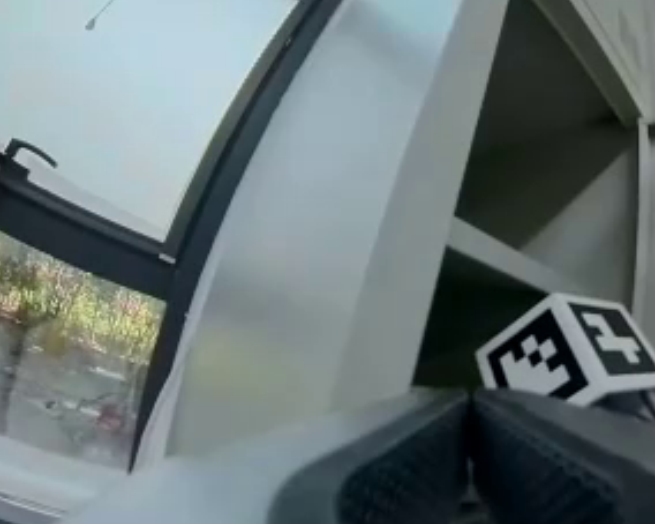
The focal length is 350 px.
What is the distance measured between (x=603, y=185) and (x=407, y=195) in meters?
0.33

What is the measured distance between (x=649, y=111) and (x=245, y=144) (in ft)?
2.45

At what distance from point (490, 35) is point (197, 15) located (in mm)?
859

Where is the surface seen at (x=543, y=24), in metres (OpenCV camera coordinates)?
(0.177, -0.215, 0.223)

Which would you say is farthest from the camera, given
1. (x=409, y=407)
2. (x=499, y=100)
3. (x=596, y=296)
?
(x=499, y=100)

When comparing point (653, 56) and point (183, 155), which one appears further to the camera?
point (183, 155)

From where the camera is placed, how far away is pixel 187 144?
2.493 feet

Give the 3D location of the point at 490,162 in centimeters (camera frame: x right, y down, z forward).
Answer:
(24.9, -15.6, 48.8)

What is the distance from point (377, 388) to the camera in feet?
0.39

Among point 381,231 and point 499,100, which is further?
point 499,100

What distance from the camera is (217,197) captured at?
749 millimetres

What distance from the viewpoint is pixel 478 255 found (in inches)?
8.40

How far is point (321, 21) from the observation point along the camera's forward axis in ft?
2.64

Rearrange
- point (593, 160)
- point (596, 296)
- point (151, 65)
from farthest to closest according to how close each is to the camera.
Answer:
point (151, 65) > point (593, 160) > point (596, 296)

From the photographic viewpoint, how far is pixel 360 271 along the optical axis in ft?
0.39

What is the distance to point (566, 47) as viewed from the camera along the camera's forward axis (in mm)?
233

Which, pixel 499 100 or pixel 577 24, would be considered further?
pixel 499 100

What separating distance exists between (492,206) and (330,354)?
425 millimetres

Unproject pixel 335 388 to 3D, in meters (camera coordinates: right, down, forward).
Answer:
(0.001, 0.041, 0.115)

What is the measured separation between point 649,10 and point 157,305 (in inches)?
41.68

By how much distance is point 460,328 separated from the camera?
444mm

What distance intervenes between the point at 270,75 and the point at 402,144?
789 millimetres

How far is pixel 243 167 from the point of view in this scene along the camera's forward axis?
2.489 ft
